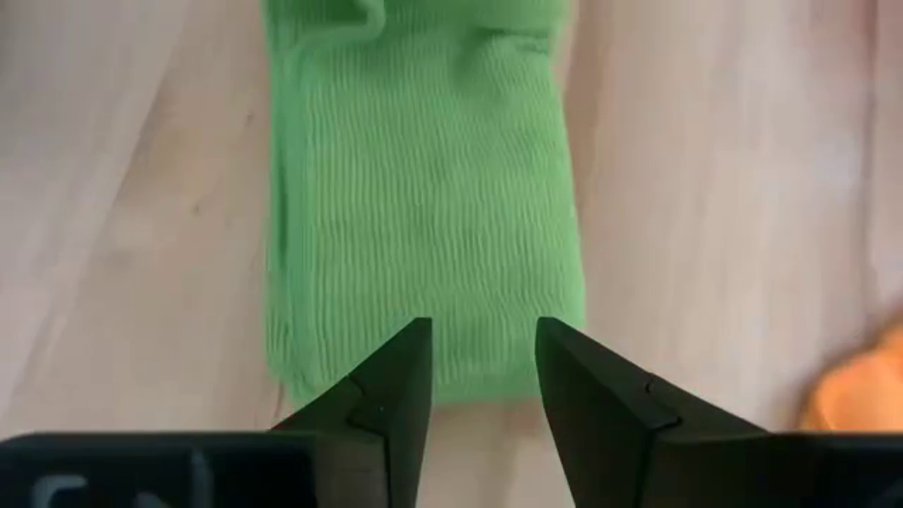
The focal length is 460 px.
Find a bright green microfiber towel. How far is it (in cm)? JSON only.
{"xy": [425, 212], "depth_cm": 13.7}
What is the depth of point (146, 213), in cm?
14.6
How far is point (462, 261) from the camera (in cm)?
13.5
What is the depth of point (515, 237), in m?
0.138
